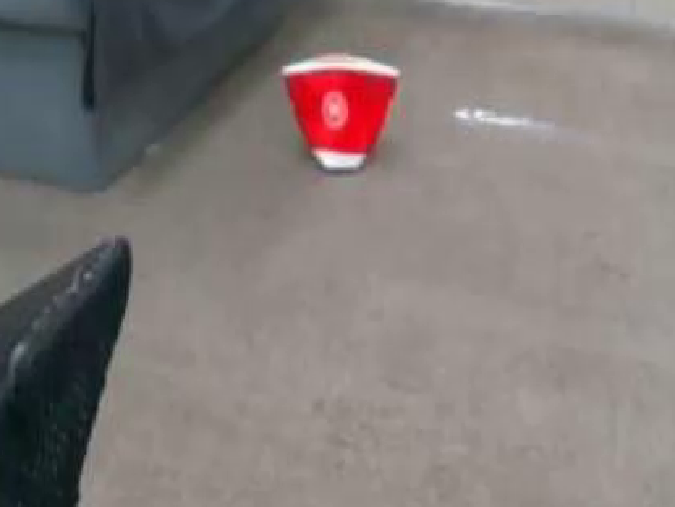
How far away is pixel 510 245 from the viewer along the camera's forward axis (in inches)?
37.20

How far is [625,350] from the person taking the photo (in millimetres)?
803

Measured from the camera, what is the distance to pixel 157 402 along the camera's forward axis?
74.8 centimetres

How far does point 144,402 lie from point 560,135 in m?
0.688

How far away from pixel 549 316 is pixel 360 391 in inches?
8.99

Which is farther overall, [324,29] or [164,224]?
[324,29]

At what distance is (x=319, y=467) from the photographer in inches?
27.11

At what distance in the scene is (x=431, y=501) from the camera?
2.168 ft

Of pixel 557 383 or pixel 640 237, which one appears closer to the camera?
pixel 557 383

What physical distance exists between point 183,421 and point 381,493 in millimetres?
192

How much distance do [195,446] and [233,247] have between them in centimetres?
27.0

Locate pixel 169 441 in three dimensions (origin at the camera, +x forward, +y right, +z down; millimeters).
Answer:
(713, -150, 128)

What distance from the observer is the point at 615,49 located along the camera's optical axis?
4.550 feet

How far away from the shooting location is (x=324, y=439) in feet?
2.337

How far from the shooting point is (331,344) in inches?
32.01

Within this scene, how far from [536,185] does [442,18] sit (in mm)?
515

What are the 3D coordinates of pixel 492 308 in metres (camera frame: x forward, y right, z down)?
(0.855, 0.169, 0.047)

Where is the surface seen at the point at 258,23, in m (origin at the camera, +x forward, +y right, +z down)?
(1.350, -0.133, -0.288)

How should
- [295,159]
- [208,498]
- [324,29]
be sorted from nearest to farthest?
[208,498] < [295,159] < [324,29]

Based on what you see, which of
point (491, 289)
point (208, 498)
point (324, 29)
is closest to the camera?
point (208, 498)

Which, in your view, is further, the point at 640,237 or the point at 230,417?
the point at 640,237

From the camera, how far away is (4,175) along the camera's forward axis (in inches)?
41.44

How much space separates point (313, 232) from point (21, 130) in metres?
0.385
